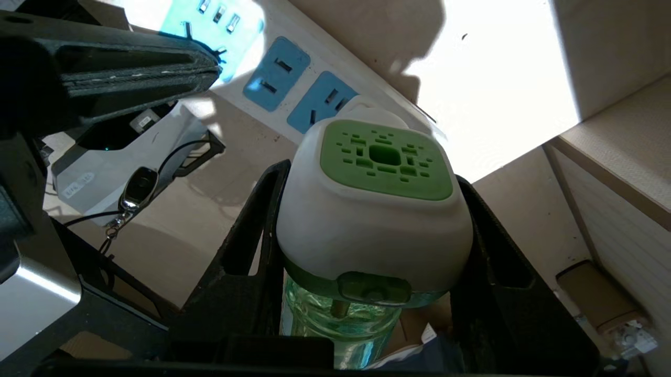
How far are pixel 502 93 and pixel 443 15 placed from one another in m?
0.059

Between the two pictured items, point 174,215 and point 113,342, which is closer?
point 113,342

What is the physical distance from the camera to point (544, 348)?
66 millimetres

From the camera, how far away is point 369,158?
0.321ft

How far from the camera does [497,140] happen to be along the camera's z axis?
214mm

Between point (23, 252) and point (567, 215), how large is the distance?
1482 millimetres

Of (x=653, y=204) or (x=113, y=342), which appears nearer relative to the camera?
(x=653, y=204)

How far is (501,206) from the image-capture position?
47.40 inches

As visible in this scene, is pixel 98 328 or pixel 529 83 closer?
pixel 529 83

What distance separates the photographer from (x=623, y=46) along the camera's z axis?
18.2 centimetres

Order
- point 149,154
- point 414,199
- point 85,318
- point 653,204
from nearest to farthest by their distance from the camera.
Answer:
point 414,199, point 653,204, point 85,318, point 149,154

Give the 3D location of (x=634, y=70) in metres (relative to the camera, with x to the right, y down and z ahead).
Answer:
(0.169, -0.067, 0.189)

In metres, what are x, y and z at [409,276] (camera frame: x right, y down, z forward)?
(0.018, 0.021, 0.083)

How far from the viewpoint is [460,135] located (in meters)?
0.210

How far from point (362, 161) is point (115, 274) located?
13.24 inches

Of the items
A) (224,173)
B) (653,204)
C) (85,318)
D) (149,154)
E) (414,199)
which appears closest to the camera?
(414,199)

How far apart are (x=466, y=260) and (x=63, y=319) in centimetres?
36.4

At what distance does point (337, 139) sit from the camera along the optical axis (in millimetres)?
97

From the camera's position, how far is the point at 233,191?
1119 millimetres

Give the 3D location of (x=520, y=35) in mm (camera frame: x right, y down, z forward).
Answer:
(97, -81, 177)

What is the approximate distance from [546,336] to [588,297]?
5.345 ft

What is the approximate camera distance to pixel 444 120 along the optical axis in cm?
20.4
